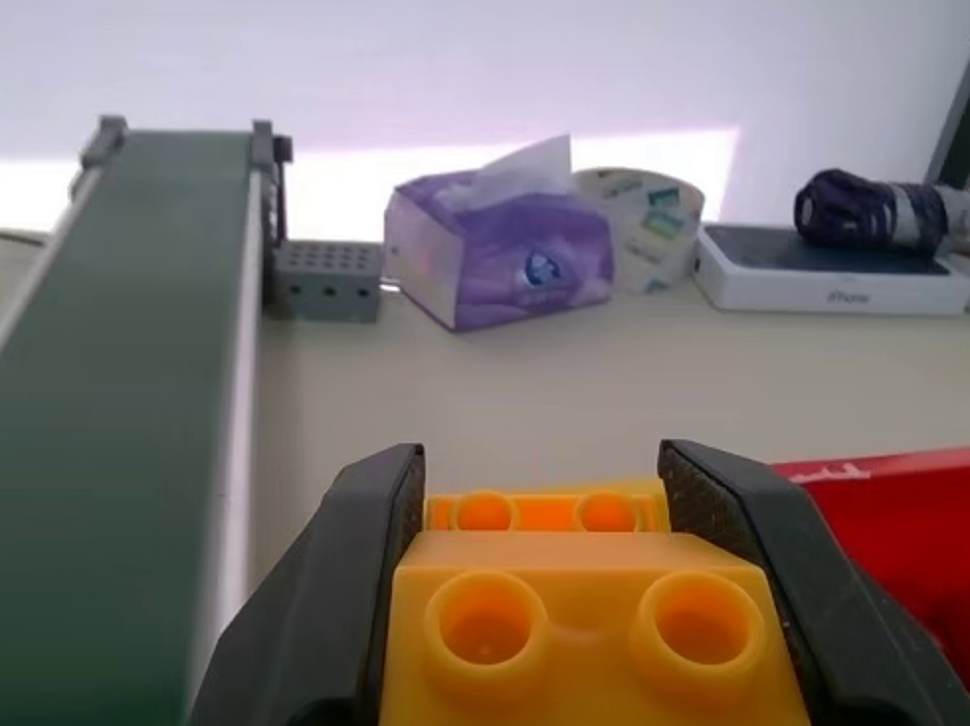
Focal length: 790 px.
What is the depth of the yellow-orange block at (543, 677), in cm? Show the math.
True size ≈ 3.3 cm
Edge pixels: (390, 677), (796, 677)
Apparent size = 796 - 390 = 406 px
Distance from the camera = focal length * true size / apparent size = 790 * 3.3 / 406 = 6.4 cm
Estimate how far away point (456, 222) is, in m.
0.45
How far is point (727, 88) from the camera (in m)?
0.79
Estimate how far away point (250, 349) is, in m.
0.30
